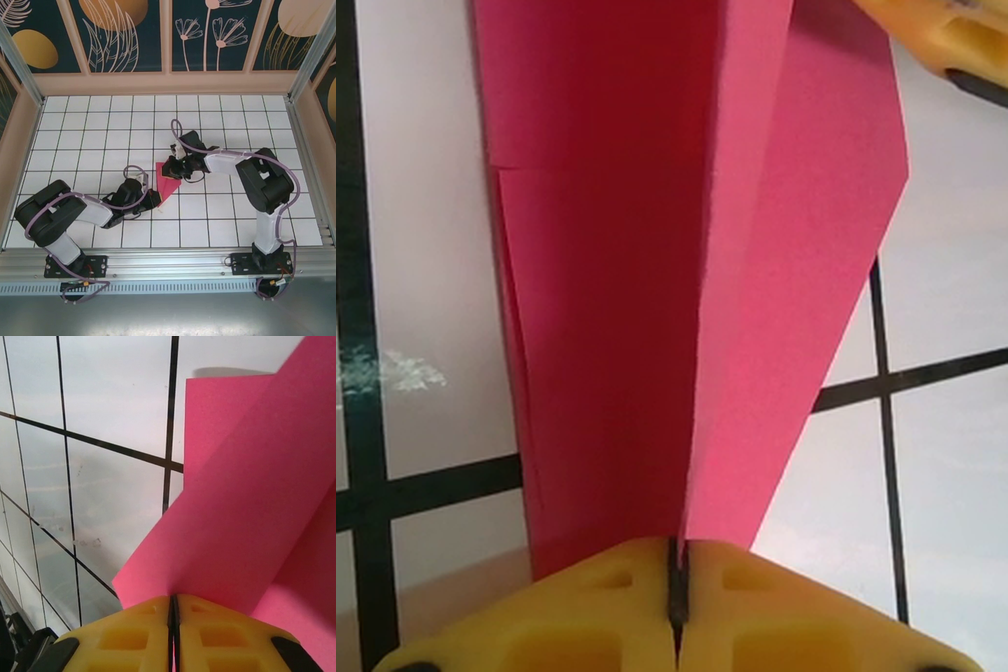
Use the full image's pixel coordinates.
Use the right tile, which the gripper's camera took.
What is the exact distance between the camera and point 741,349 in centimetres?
12.0

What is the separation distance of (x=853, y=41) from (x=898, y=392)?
0.067m

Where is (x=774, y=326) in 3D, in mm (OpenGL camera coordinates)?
(17, 2, -125)

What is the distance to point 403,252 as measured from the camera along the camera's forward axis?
81 millimetres

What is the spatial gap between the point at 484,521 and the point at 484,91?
49mm

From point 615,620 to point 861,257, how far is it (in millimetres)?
88

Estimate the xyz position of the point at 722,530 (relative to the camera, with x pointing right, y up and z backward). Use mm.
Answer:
(7, -29, -115)

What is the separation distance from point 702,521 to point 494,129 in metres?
0.062

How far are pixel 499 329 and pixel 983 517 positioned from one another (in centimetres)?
13.2

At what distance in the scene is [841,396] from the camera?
5.40 inches

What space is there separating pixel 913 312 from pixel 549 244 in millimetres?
91

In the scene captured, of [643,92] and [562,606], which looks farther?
[643,92]

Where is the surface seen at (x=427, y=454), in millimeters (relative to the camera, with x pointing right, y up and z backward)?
(-26, -13, -82)

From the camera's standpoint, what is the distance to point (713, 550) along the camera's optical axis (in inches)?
3.43

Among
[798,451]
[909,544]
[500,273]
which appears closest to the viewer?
[500,273]

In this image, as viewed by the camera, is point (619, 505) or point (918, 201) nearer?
point (619, 505)

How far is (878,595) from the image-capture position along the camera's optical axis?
143 millimetres

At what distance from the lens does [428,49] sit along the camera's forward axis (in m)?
0.083

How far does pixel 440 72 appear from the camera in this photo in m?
0.084

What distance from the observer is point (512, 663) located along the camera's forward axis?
2.76 inches

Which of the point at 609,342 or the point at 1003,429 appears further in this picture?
the point at 1003,429

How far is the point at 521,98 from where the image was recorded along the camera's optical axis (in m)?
0.090

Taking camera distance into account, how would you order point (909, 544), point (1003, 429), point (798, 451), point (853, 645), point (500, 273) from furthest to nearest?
1. point (1003, 429)
2. point (909, 544)
3. point (798, 451)
4. point (500, 273)
5. point (853, 645)
